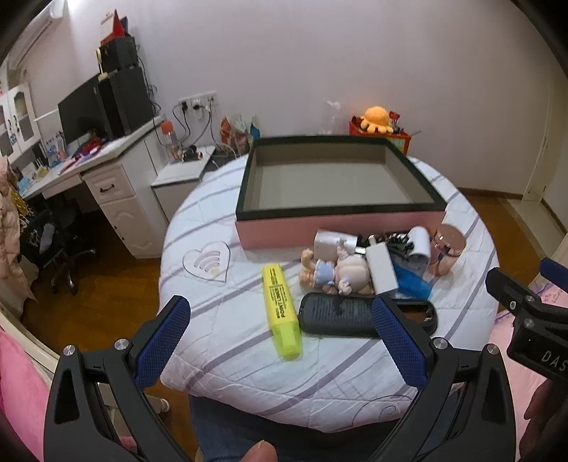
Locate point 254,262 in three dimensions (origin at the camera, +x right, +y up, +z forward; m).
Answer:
(-0.030, -0.035, 0.264)

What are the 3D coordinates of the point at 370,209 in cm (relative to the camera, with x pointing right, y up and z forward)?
(10.8, 2.9, 24.1)

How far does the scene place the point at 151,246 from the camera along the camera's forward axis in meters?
1.16

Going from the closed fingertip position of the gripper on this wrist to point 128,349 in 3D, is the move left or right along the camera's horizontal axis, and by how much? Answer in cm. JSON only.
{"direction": "left", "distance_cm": 5.7}

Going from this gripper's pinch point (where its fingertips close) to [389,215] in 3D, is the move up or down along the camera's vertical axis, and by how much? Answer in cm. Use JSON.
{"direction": "up", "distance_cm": 5.8}

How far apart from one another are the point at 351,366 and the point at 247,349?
0.10m

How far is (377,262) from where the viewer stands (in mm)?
201

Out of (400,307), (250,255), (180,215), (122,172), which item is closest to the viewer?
(400,307)

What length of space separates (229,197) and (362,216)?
0.22m

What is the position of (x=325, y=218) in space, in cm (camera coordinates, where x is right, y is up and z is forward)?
(5.4, 1.8, 24.8)

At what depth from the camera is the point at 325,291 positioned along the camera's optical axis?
22.7cm

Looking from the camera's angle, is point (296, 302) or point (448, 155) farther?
point (448, 155)

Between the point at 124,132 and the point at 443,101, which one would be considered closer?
the point at 124,132

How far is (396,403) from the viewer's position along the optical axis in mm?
132

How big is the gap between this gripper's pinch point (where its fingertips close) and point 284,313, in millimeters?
82

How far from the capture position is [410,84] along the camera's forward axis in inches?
37.25

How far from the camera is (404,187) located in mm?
350

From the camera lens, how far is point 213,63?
91.6 centimetres

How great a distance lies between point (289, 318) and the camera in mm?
196

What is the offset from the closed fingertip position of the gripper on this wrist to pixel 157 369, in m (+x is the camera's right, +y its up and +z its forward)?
(-0.049, -0.020, -0.064)

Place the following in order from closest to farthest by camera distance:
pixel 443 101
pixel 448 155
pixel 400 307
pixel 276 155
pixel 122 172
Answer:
pixel 400 307 → pixel 276 155 → pixel 122 172 → pixel 443 101 → pixel 448 155

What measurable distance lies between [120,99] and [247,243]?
109.9cm

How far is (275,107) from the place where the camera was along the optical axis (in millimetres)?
1124

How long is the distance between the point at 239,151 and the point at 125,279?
1.08m

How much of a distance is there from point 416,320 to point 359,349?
0.227 feet

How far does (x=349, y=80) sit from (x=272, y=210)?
120.8 cm
